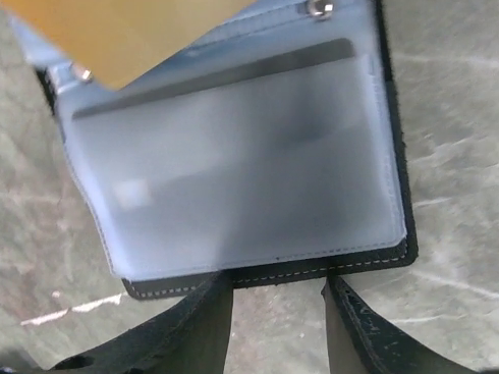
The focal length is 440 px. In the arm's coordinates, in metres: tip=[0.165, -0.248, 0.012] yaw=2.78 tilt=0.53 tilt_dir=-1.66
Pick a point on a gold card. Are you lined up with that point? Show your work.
Gold card: at (118, 27)
Where the gripper would land: (279, 282)
Gap right in the picture ≈ -0.036 m
Gap up in the picture ≈ 0.078 m
Picture right, in the arm's axes = (cos(yaw), sin(yaw)) = (cos(2.78), sin(2.78)) = (-0.935, 0.354)
Picture up, in the arm's axes = (-sin(yaw), cos(yaw)) = (-0.354, -0.935)
Move = gap right × picture right + gap up × picture up = -0.036 × (-0.935, 0.354) + 0.078 × (-0.354, -0.935) = (0.006, -0.086) m
Goal = tip + move = (0.165, -0.248) + (0.006, -0.086) = (0.171, -0.334) m
Length of the move = √(0.006² + (-0.086)²) = 0.086 m
Lined up (within 0.02 m)? 0.086 ≥ 0.02, so no
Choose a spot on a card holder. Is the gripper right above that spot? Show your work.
Card holder: at (235, 158)
Where the gripper would land: (279, 282)
Gap right in the picture ≈ -0.010 m
Gap up in the picture ≈ 0.044 m
Picture right, in the arm's axes = (cos(yaw), sin(yaw)) = (cos(2.78), sin(2.78)) = (-0.935, 0.354)
Picture up, in the arm's axes = (-sin(yaw), cos(yaw)) = (-0.354, -0.935)
Move = gap right × picture right + gap up × picture up = -0.010 × (-0.935, 0.354) + 0.044 × (-0.354, -0.935) = (-0.006, -0.045) m
Goal = tip + move = (0.165, -0.248) + (-0.006, -0.045) = (0.159, -0.293) m
Length of the move = √((-0.006)² + (-0.045)²) = 0.045 m
Lined up (within 0.02 m)? 0.045 ≥ 0.02, so no
